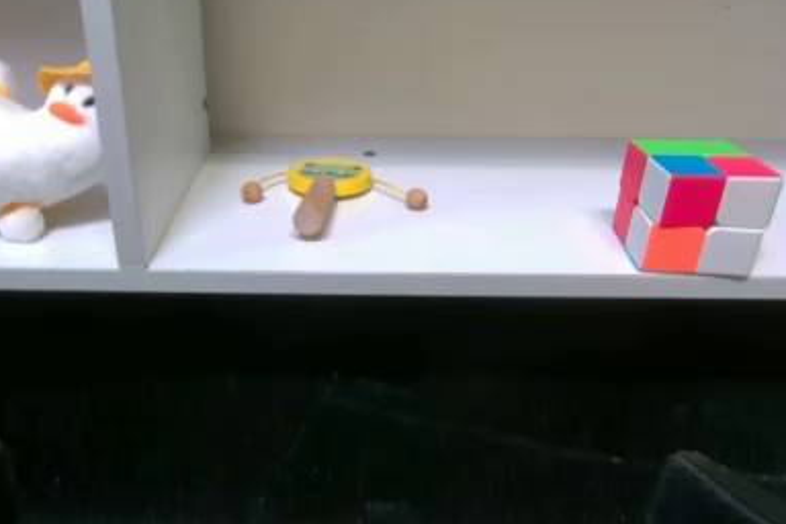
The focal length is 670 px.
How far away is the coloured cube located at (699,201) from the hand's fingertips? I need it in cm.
27.0 cm
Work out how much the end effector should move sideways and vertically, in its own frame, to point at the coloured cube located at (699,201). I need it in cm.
16.2 cm right and 5.1 cm down
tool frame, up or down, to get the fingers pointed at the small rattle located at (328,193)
down
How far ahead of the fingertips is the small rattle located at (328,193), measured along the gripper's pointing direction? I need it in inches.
11.0 in
